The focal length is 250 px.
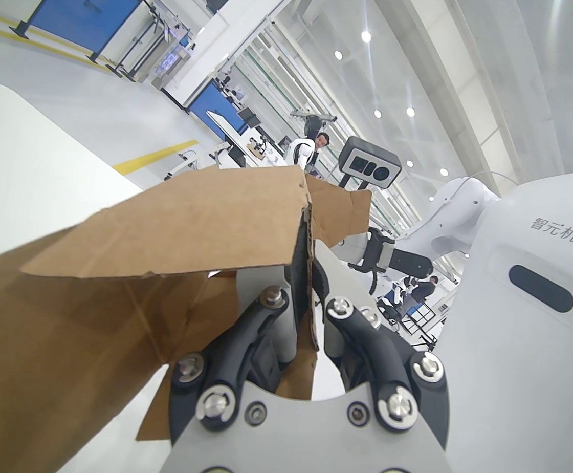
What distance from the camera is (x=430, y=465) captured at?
44mm

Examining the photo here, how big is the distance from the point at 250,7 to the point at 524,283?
20.021 ft

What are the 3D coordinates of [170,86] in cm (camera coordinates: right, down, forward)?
(-245.6, -314.9, 527.1)

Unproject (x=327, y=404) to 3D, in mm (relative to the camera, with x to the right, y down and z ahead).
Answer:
(10, 42, 59)

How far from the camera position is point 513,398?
217 mm

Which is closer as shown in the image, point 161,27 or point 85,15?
point 85,15

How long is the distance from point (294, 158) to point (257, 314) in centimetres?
282.2

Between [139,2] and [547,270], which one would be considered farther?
[139,2]

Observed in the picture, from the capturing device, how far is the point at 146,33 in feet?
13.114

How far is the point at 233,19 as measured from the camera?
15.098 ft

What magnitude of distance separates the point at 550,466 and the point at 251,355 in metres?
0.362

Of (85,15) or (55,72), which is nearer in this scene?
(55,72)

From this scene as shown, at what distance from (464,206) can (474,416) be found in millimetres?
316

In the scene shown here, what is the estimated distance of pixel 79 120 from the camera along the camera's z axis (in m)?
2.167

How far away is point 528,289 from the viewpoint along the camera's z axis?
8.82 inches

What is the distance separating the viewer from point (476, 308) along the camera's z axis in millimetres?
284

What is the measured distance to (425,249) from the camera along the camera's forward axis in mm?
467
